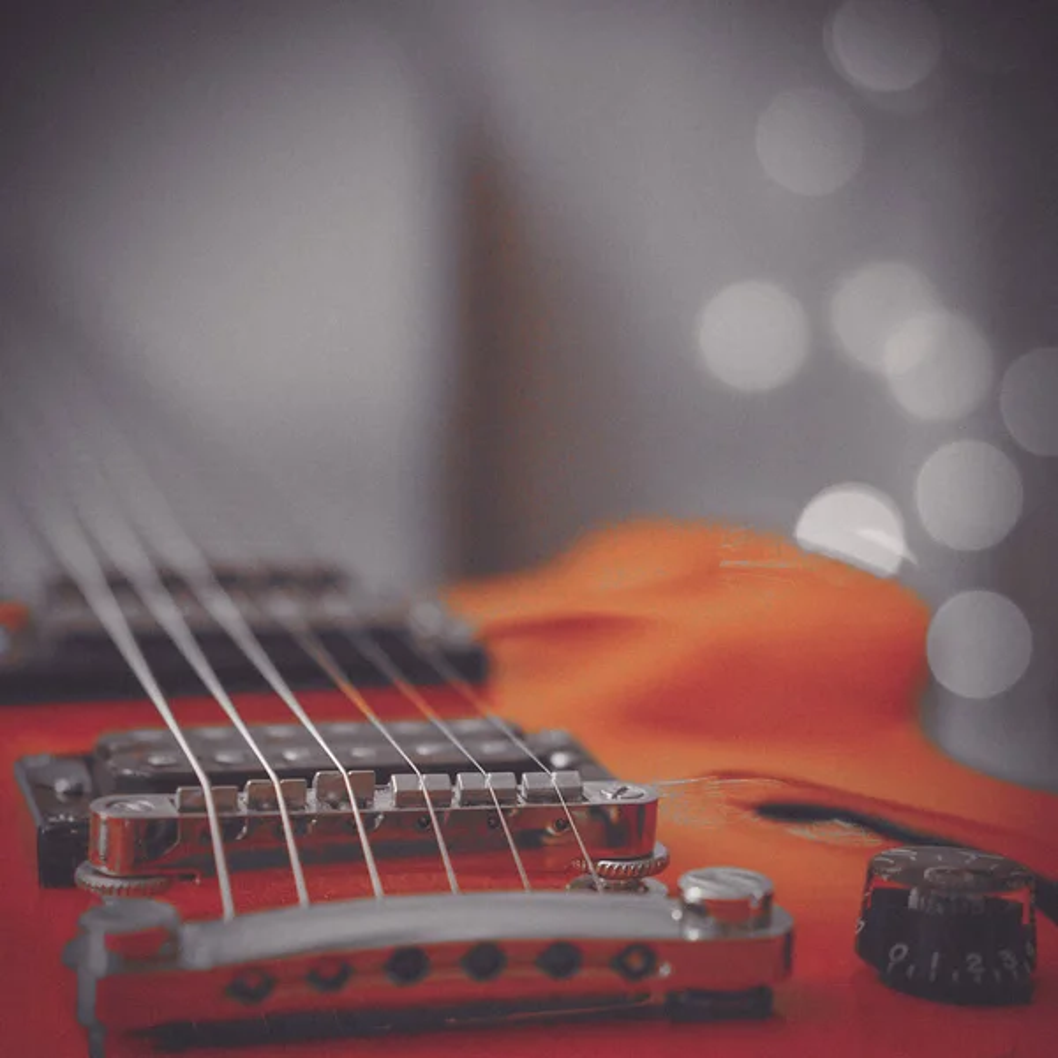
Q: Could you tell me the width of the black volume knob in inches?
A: Around 1.0 inches
